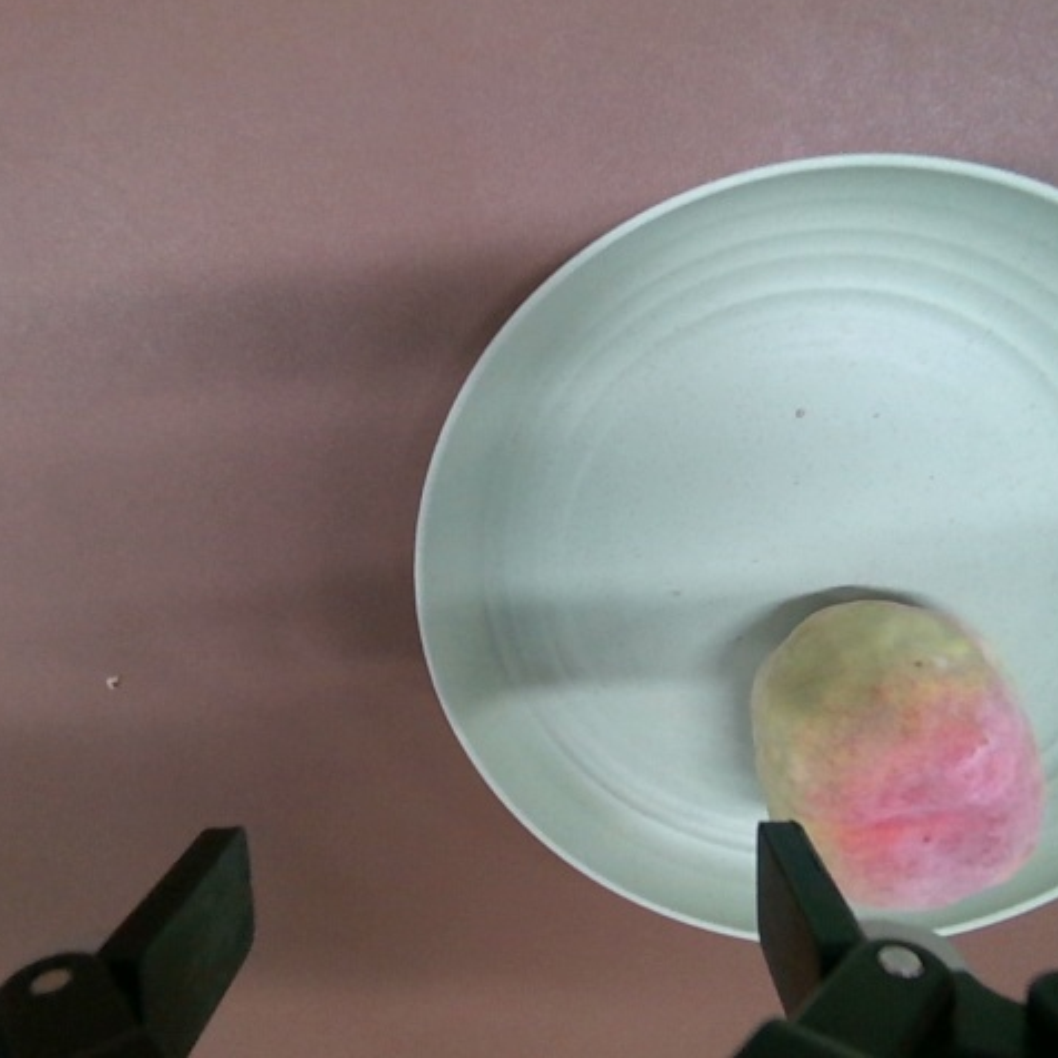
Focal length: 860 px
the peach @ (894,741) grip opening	65 mm
